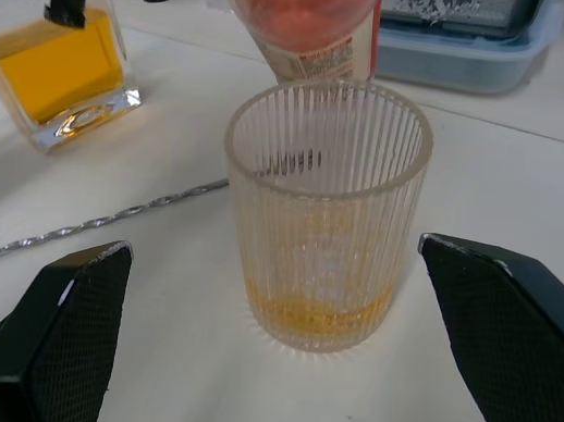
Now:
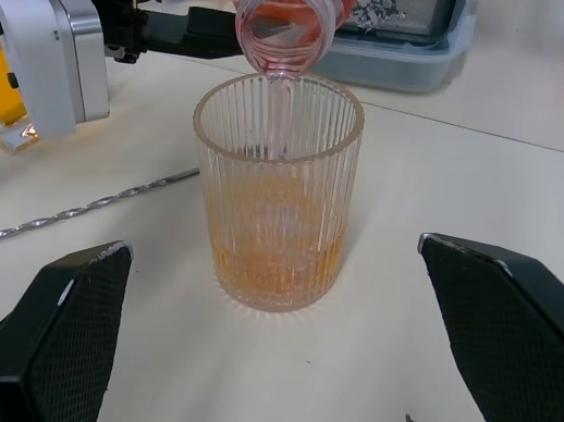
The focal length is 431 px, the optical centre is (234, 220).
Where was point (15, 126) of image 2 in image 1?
[48, 125]
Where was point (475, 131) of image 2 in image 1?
[558, 141]
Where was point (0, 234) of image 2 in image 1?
[25, 242]
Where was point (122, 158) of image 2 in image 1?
[155, 162]
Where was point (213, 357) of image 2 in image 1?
[240, 401]
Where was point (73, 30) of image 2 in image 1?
moved
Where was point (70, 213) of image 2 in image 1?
[97, 223]
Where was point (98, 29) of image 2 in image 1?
moved
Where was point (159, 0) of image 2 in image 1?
out of view
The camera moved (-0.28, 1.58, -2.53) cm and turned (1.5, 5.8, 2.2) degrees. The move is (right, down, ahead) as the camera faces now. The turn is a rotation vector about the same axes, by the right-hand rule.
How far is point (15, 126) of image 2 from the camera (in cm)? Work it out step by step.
Same point in image 1: (48, 125)
Lens distortion: small
With the camera's turn undone = (48, 125) rotated by (-1.5, -5.8, -2.2) degrees = (-9, 141)
Disparity in x = -9 − 15 = -24 px
Pixels from centre = -9 − 234 = -243 px
Depth = (focal length × move right − pixels from centre × move ahead) / disparity = (431 × (-0.28) − (-243) × (-2.53)) / (-24) = (-120.68 − 614.79) / (-24) = -735.47 / (-24) = 30.6 cm
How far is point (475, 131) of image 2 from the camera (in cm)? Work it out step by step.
Same point in image 1: (558, 141)
Lens distortion: too large to triangulate
Depth ≈ 31.2 cm
